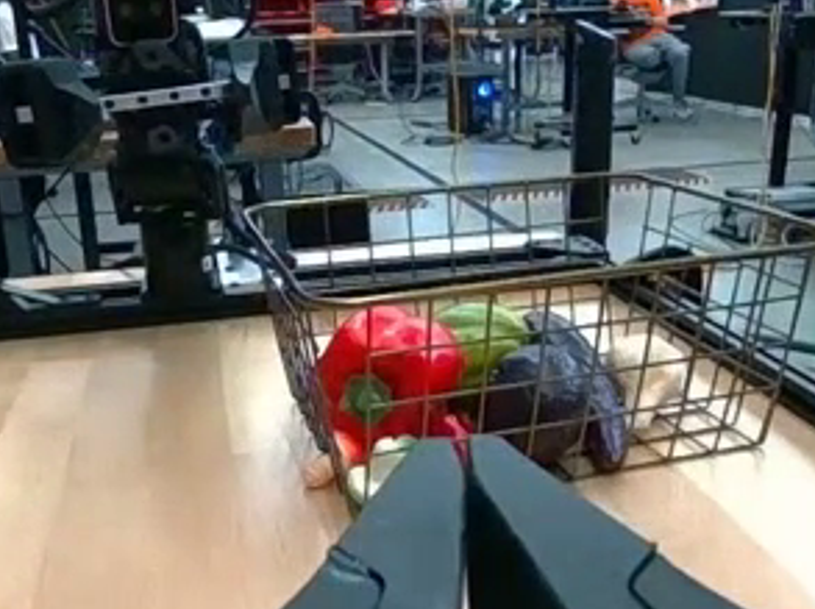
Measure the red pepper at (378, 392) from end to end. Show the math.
Physical size ~ 7.4 cm
Opposite edges: (356, 438), (416, 318)
Apparent size = sqrt((416 - 356)**2 + (438 - 318)**2) = 134 px
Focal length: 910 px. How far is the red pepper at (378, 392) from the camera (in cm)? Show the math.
Depth = focal length * physical size / apparent size = 910 * 7.4 / 134 = 50.3 cm
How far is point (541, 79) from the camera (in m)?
4.893
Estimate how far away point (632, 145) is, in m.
4.818
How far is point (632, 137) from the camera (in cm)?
483.5
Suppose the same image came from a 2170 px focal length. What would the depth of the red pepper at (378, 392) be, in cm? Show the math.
Depth = focal length * physical size / apparent size = 2170 * 7.4 / 134 = 119.8 cm
